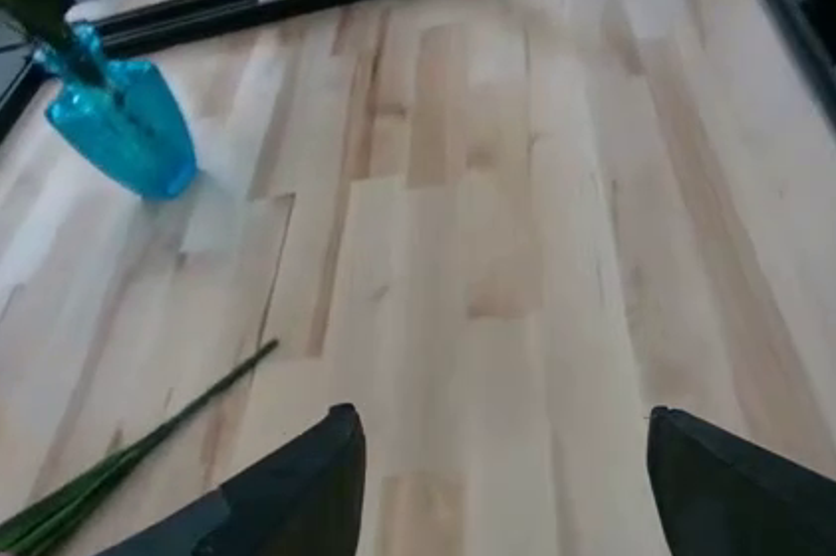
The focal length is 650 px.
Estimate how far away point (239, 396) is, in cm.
38.3
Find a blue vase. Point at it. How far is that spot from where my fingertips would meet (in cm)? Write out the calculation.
Where the fingertips would meet: pixel (510, 434), depth ≈ 11.0 cm
Blue vase: pixel (116, 116), depth ≈ 46.8 cm
Ahead = object depth - fingertip depth = 46.8 - 11.0 = 35.8 cm
Right of the fingertips ≈ -25.5 cm
Down from the fingertips ≈ -17.0 cm
Total distance = √(ahead² + right² + down²) = √(35.8² + (-25.5)² + (-17.0)²) = 47.1 cm
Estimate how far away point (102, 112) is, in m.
0.464
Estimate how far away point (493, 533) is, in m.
0.298
